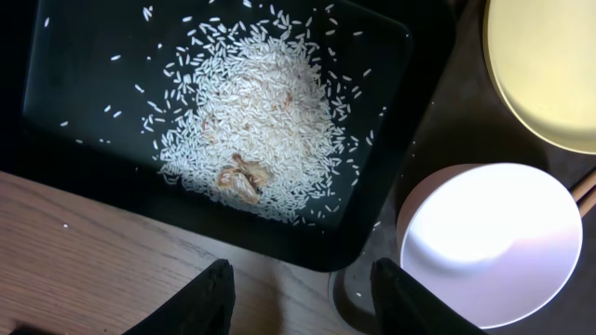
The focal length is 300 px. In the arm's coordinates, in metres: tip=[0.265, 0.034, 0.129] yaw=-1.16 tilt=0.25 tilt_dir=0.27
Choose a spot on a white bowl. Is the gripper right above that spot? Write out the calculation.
White bowl: pixel (489, 220)
Where the gripper would land: (293, 174)
Offset right in the image ~ 0.158 m
Offset up in the image ~ -0.038 m
Image right, in the arm's axes = (cos(yaw), sin(yaw)) = (cos(-1.16), sin(-1.16)) = (0.399, -0.917)
Image up, in the arm's axes = (-sin(yaw), cos(yaw)) = (0.917, 0.399)
Move = offset right * image right + offset up * image up = 0.158 * (0.399, -0.917) + (-0.038) * (0.917, 0.399) = (0.028, -0.160) m
New position = tip + move = (0.265, 0.034) + (0.028, -0.160) = (0.293, -0.126) m
Length of the move = sqrt(0.028**2 + (-0.160)**2) = 0.162 m
Lined up (within 0.02 m)? 0.162 >= 0.02, so no
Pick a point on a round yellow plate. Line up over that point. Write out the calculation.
Round yellow plate: pixel (538, 31)
Where the gripper would land: (293, 174)
Offset right in the image ~ 0.168 m
Offset up in the image ~ 0.103 m
Image right, in the arm's axes = (cos(yaw), sin(yaw)) = (cos(-1.16), sin(-1.16)) = (0.399, -0.917)
Image up, in the arm's axes = (-sin(yaw), cos(yaw)) = (0.917, 0.399)
Move = offset right * image right + offset up * image up = 0.168 * (0.399, -0.917) + 0.103 * (0.917, 0.399) = (0.161, -0.113) m
New position = tip + move = (0.265, 0.034) + (0.161, -0.113) = (0.426, -0.079) m
Length of the move = sqrt(0.161**2 + (-0.113)**2) = 0.197 m
Lined up already (within 0.02 m)? 0.197 >= 0.02, so no
